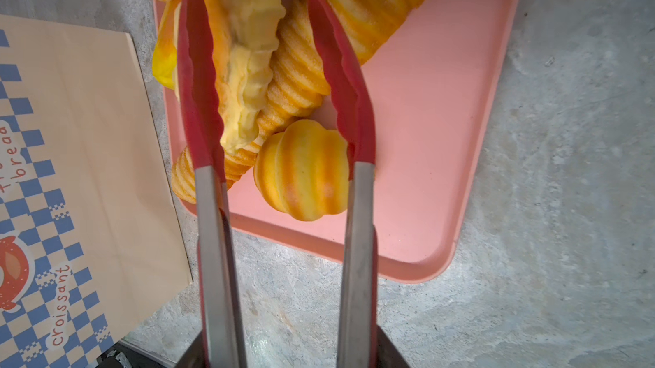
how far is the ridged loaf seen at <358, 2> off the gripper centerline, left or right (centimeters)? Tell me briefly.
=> 3.7cm right or so.
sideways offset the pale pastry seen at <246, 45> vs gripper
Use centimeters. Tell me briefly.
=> Probably 2.7cm left.
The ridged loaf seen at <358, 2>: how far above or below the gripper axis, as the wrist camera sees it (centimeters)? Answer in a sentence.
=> The ridged loaf seen at <358, 2> is 10.1cm up.
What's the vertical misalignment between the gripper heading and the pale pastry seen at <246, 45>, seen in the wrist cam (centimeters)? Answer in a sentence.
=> Go 8.1cm up.
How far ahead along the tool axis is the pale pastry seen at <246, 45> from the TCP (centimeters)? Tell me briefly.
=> Around 10.5cm forward.
